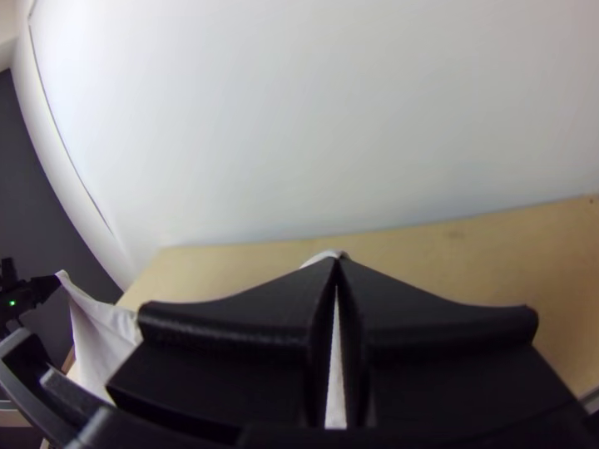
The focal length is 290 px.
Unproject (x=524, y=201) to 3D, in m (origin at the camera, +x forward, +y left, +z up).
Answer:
(0.432, -0.437, 0.032)

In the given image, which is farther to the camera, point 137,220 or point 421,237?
point 137,220

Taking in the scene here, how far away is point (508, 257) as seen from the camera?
35.4 cm

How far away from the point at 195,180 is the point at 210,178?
53 millimetres

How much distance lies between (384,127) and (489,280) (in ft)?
1.00

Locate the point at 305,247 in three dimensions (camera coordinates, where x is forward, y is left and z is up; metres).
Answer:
(0.618, -0.013, -0.049)

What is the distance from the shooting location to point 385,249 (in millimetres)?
509

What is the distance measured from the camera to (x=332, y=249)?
1.884 feet

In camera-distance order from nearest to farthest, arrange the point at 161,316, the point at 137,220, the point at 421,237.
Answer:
1. the point at 161,316
2. the point at 421,237
3. the point at 137,220

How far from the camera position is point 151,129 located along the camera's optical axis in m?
0.63

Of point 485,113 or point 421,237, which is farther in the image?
point 421,237

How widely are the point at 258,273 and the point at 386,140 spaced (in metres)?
0.38

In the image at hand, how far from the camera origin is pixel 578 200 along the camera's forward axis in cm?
33.6

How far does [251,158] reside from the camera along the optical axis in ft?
1.92

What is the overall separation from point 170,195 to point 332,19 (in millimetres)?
617

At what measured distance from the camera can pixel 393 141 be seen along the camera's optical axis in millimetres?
463

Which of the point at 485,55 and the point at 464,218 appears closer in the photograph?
the point at 485,55

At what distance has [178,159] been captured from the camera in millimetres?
658

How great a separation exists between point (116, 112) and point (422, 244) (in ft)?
2.73

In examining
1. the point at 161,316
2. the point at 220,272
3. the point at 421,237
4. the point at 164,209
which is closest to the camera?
the point at 161,316

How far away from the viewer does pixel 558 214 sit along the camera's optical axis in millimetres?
349

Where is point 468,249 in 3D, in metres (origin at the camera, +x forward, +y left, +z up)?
(0.410, -0.274, -0.049)

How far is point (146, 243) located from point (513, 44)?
1207 mm
